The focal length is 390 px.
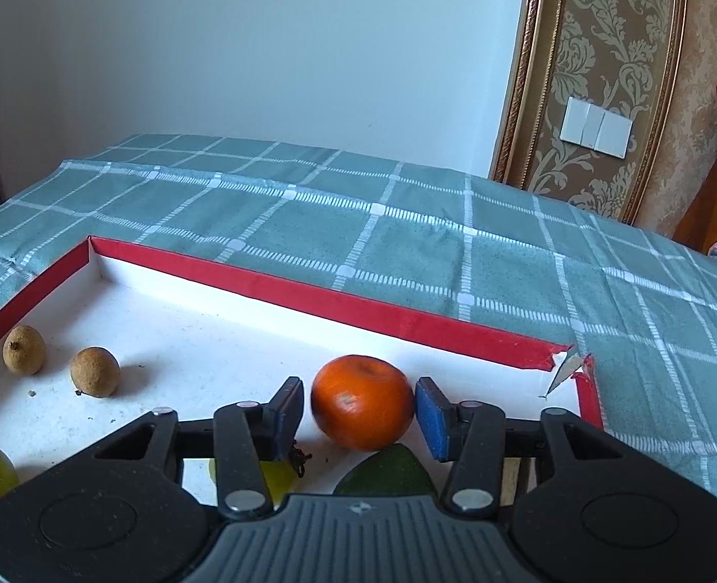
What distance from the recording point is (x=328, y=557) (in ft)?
0.144

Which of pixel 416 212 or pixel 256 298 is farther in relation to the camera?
pixel 416 212

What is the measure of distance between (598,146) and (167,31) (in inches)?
34.80

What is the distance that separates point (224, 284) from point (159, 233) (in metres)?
0.137

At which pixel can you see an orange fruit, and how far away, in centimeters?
(360, 401), 14.3 centimeters

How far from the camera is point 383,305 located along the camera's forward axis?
19.9cm

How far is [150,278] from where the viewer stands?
0.729 feet

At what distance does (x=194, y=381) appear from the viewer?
182mm

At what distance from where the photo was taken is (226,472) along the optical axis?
2.51 inches

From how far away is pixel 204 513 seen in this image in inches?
1.99

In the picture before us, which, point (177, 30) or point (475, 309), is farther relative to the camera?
point (177, 30)

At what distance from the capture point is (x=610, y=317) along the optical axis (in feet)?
0.890

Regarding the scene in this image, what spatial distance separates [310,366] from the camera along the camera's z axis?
199 mm

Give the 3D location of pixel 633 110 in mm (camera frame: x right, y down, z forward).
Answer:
(564, -373, 585)

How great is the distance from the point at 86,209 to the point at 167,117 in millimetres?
453

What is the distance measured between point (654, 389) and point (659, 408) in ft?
0.055

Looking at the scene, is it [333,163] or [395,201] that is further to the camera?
[333,163]

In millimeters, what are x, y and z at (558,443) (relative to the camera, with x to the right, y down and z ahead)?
(42, 32, 70)
